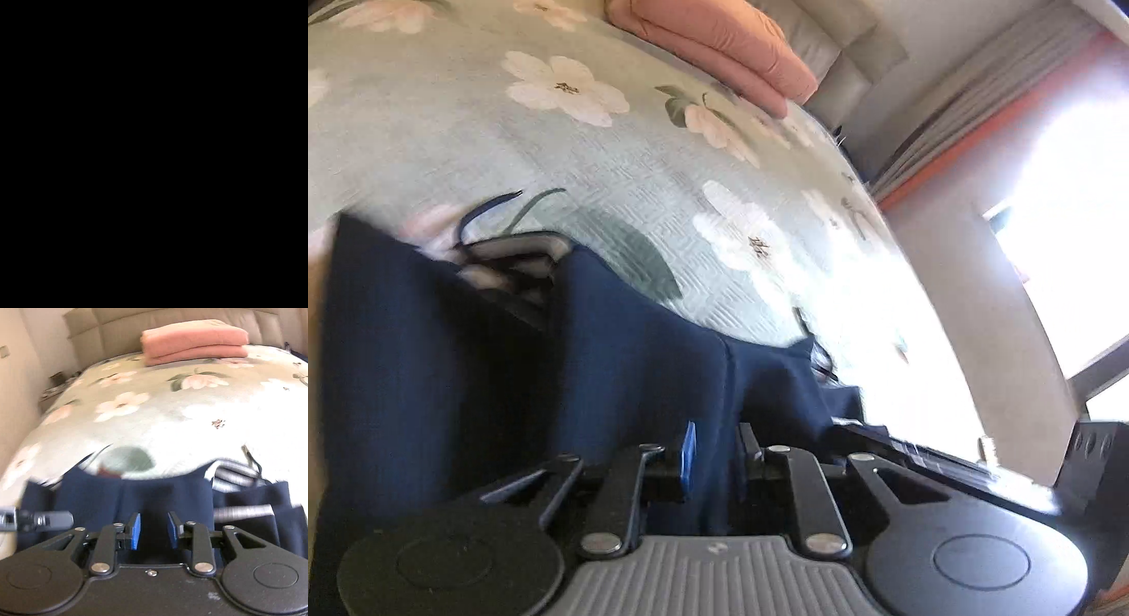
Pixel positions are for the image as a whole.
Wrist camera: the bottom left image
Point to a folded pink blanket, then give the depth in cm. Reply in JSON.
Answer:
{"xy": [195, 341], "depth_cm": 75.4}

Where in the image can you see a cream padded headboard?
(174, 317)

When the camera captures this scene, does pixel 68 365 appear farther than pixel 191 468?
Yes

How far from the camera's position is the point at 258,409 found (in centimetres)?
39.0

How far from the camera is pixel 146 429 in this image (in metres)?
0.414

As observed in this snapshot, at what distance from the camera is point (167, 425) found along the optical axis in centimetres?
40.7

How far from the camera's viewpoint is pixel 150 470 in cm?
31.7

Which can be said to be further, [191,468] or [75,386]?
[75,386]

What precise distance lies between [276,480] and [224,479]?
0.102 metres

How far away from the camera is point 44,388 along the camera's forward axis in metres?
1.527

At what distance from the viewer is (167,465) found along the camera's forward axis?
316 millimetres

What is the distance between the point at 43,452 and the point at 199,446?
1.497ft

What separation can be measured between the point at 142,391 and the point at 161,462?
384 mm

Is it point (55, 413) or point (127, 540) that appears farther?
point (55, 413)

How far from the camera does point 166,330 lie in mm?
829

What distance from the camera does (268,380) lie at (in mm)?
522

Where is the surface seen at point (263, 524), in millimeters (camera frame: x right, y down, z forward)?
(127, 70, 166)

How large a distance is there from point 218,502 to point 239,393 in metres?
0.424

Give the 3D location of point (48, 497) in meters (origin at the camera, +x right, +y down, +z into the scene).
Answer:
(-0.184, 0.059, 0.262)

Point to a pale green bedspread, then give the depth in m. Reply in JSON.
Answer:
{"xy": [163, 421], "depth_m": 0.422}
